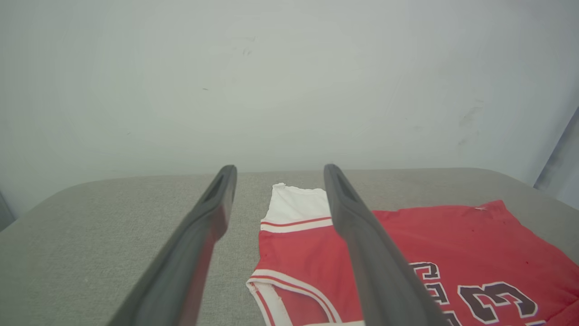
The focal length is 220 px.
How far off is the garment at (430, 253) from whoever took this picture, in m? 0.289 metres from the camera.
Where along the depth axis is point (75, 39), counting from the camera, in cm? 47.1 centimetres or so.
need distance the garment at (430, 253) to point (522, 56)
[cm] Straight line: 81.2 centimetres.
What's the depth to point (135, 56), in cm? I'd say 50.5 centimetres.
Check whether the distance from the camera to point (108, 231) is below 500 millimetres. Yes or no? yes
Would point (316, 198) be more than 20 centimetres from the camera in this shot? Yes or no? yes
